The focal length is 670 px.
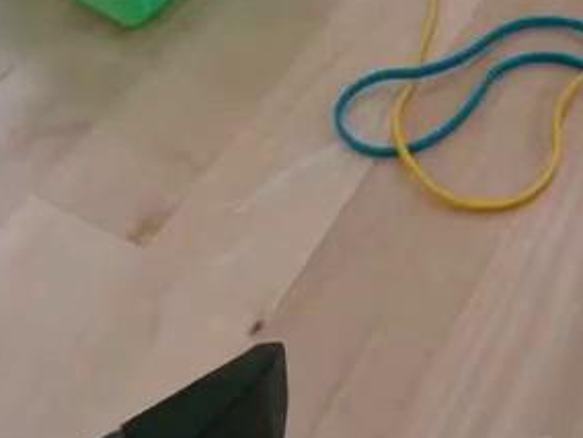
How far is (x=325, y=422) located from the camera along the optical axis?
0.550ft

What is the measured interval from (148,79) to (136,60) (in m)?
0.012

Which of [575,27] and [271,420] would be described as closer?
[271,420]

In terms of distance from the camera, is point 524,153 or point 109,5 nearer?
point 524,153

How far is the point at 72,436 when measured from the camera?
0.588ft

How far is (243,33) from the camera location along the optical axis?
0.253 metres

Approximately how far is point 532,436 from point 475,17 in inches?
5.94

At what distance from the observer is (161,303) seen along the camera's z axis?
0.644 ft

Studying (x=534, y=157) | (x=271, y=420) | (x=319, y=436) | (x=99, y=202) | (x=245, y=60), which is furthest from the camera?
(x=245, y=60)

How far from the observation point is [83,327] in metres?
0.197

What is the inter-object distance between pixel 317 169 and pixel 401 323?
0.060m

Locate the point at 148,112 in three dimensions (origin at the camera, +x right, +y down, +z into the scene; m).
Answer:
(-0.047, -0.036, 0.239)

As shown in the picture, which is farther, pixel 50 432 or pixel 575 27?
pixel 575 27

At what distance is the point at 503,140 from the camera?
0.673 feet

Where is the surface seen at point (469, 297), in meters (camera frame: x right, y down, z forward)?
(0.049, 0.022, 0.179)

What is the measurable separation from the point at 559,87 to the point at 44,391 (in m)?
0.181

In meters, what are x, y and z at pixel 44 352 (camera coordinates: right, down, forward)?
(-0.068, 0.037, 0.195)

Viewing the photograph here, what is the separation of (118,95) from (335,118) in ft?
0.258

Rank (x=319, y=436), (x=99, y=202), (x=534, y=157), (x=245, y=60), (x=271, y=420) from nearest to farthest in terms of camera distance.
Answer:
(x=271, y=420), (x=319, y=436), (x=534, y=157), (x=99, y=202), (x=245, y=60)

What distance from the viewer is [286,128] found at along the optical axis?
22.4 centimetres

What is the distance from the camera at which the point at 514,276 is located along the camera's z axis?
7.04 inches

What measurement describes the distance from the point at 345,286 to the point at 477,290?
37 mm

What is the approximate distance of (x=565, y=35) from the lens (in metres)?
0.224
